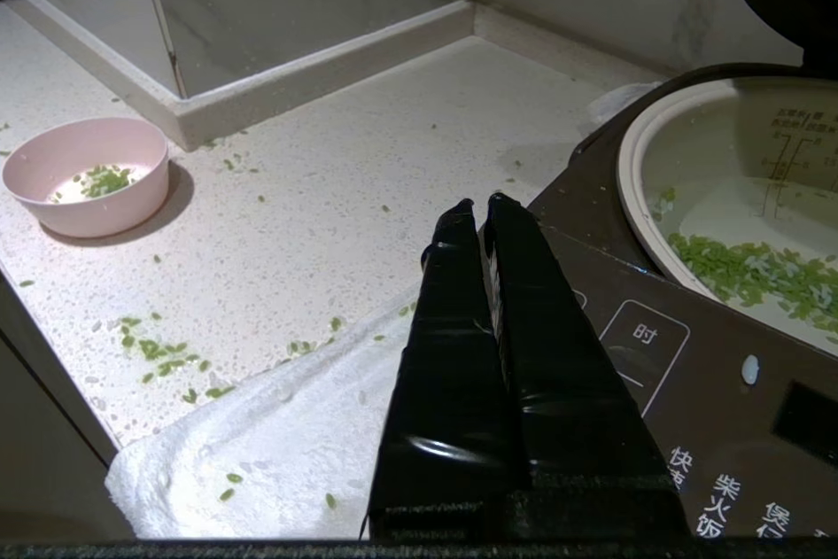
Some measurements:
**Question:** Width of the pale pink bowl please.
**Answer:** The breadth of the pale pink bowl is about 4.7 in.

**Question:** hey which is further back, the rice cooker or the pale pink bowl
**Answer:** From the camera's viewpoint, the farther of the rice cooker and the pale pink bowl is the pale pink bowl.

